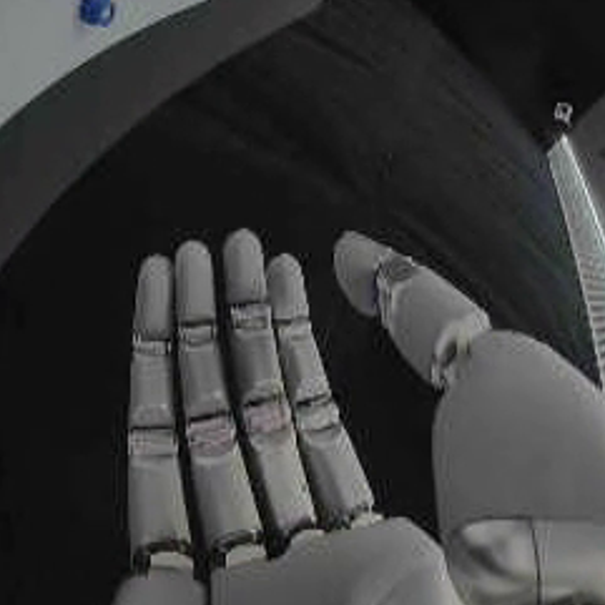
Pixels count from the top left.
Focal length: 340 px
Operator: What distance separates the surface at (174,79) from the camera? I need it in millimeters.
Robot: 378 millimeters
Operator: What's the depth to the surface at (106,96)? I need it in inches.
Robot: 11.0 inches
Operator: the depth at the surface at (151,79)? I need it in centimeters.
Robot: 33.5 centimeters
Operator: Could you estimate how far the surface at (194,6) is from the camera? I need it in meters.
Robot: 0.320 meters
